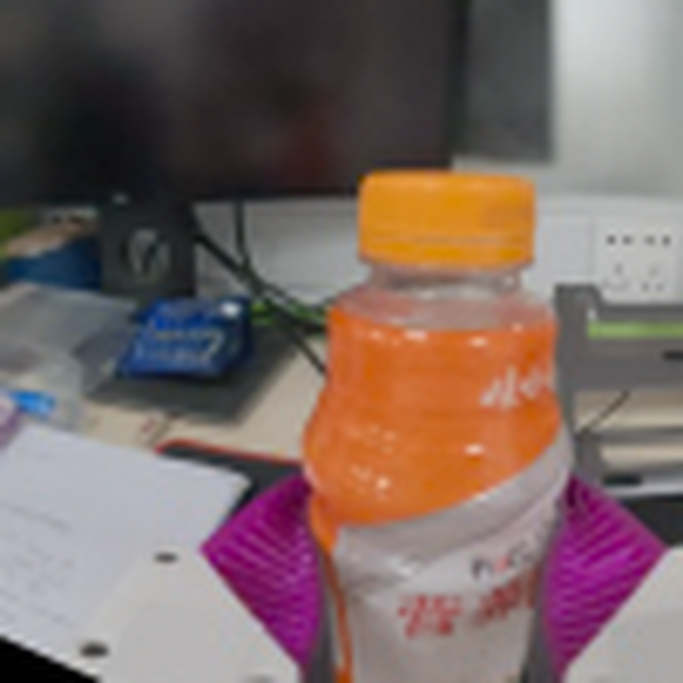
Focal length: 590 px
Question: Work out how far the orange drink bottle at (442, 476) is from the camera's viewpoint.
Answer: 10.0 centimetres

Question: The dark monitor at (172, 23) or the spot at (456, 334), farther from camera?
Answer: the dark monitor at (172, 23)

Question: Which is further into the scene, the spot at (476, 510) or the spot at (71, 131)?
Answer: the spot at (71, 131)

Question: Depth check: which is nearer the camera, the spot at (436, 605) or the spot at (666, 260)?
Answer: the spot at (436, 605)

